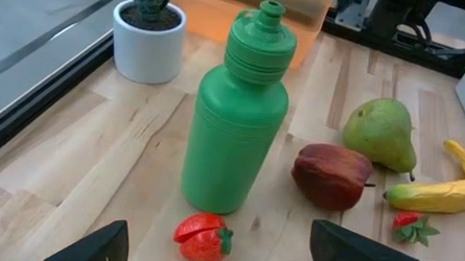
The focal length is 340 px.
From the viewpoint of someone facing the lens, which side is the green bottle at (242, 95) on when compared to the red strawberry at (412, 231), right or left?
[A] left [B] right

B

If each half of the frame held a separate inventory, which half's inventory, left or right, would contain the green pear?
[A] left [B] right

B

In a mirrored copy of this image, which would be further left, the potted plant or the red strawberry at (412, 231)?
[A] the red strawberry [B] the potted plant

A

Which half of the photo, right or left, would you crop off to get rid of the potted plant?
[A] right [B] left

B

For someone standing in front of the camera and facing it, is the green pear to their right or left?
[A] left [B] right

A

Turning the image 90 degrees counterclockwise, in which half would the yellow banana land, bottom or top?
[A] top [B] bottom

A

